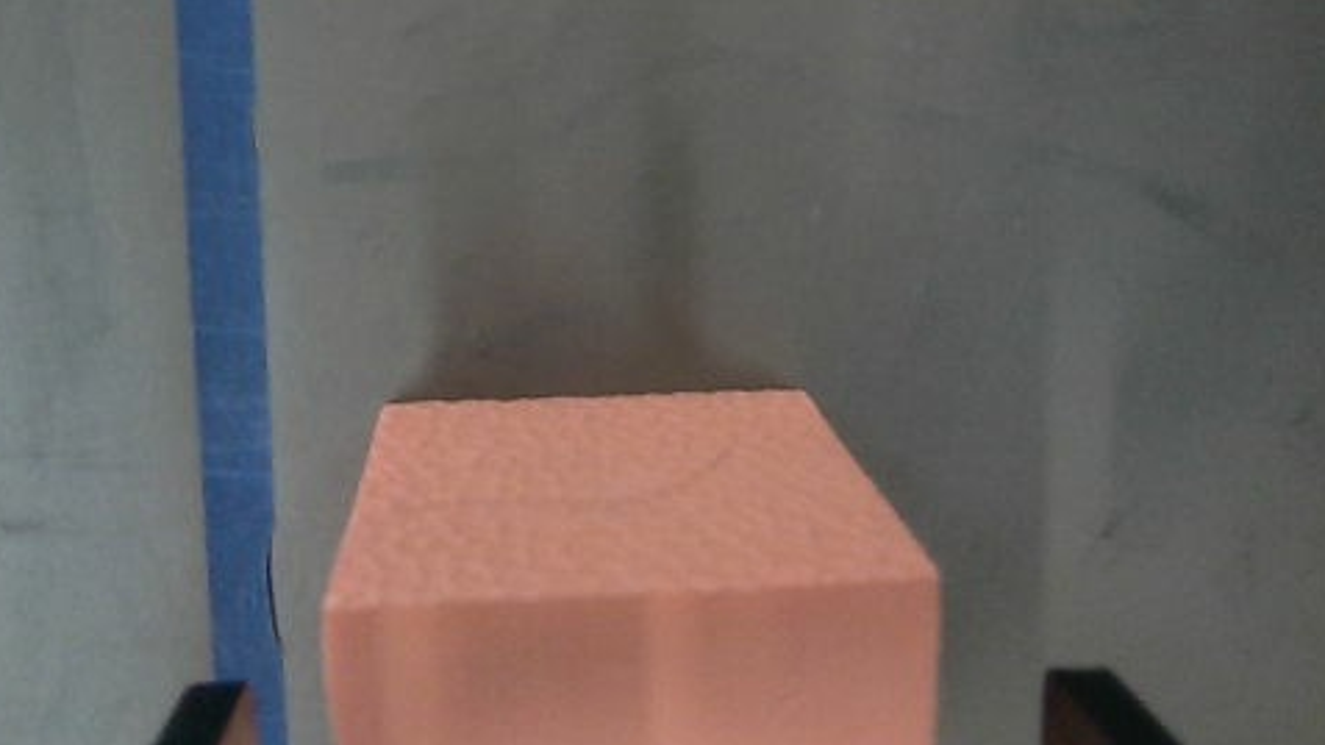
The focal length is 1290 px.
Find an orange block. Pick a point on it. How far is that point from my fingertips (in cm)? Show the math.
Where the fingertips would meet: at (640, 705), depth ≈ 16.0 cm
Orange block: at (634, 626), depth ≈ 12.4 cm
Forward = object depth - fingertip depth = 12.4 - 16.0 = -3.6 cm
Right of the fingertips ≈ -0.3 cm
Down from the fingertips ≈ -2.1 cm
Total distance = sqrt(forward^2 + right^2 + down^2) = sqrt((-3.6)^2 + (-0.3)^2 + (-2.1)^2) = 4.2 cm
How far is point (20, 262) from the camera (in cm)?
17.5
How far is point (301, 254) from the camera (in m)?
0.176
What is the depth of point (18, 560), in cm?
18.3
